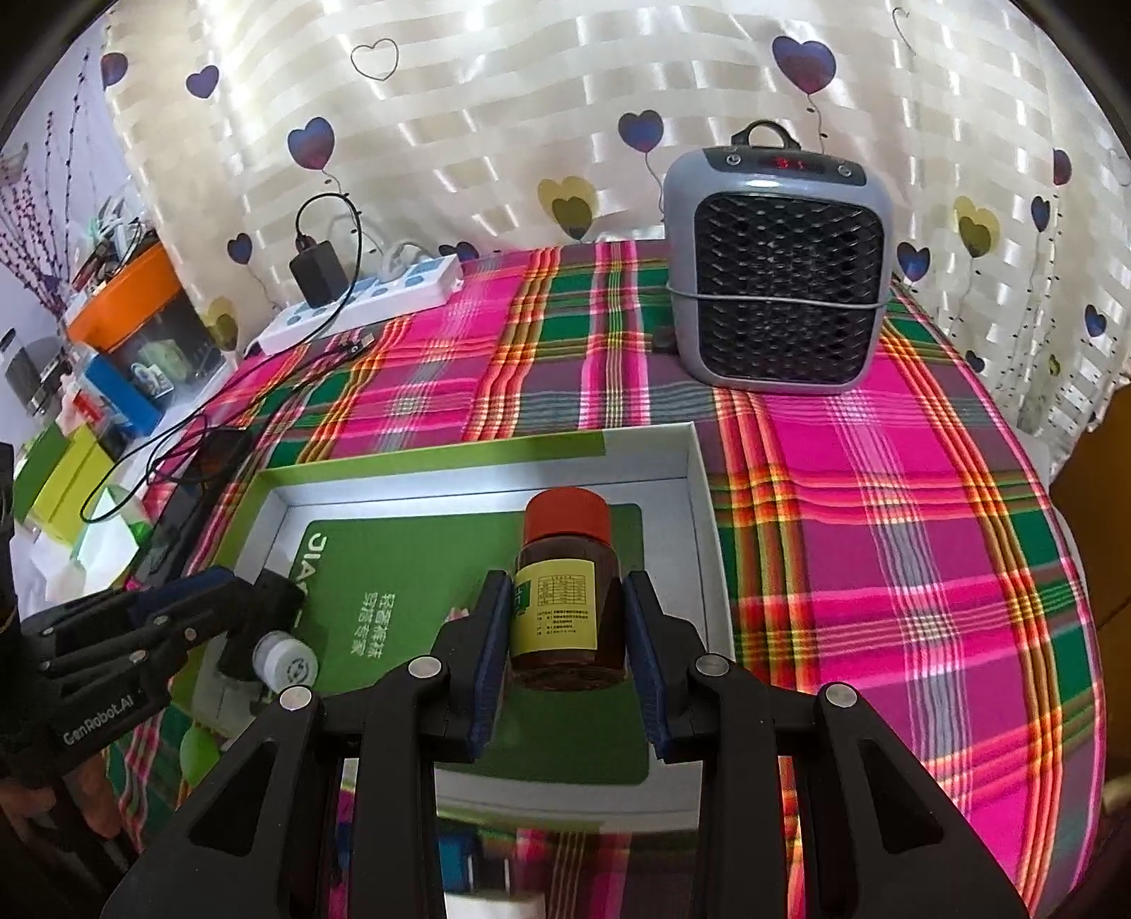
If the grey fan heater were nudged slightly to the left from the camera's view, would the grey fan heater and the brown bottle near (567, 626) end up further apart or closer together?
closer together

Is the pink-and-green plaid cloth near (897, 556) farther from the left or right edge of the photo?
left

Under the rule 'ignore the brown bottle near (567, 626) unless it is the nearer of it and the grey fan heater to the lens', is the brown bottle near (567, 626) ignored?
no

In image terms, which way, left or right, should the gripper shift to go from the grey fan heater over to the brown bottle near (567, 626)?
left

